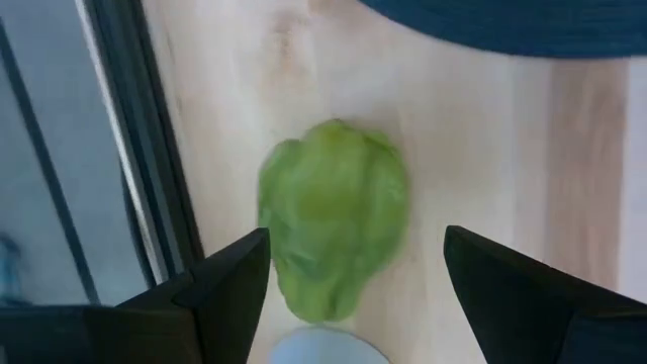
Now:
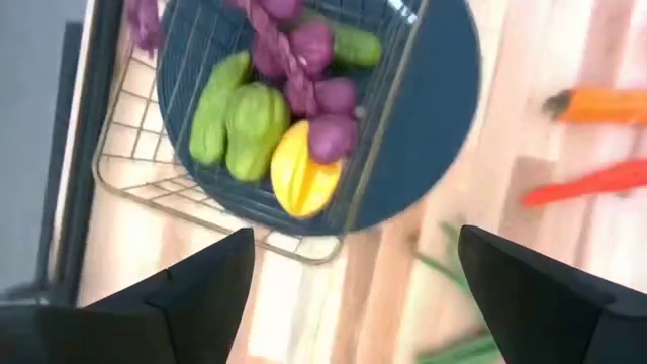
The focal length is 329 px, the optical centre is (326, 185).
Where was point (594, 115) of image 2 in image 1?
out of view
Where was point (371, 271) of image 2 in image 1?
out of view
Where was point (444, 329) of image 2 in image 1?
out of view
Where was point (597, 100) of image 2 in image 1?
out of view
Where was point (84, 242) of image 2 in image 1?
[189, 222]
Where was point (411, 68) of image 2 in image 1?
out of view
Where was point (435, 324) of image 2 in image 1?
out of view
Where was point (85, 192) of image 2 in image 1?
[152, 124]
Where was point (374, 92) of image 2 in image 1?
out of view
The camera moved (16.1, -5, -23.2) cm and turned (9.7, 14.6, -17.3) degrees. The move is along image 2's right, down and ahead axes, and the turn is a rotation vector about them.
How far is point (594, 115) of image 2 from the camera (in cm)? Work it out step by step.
In image 1: out of view, so can't triangulate
Depth ≈ 34.9 cm
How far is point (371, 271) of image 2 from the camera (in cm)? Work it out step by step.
In image 1: out of view, so can't triangulate
Depth ≈ 38.9 cm
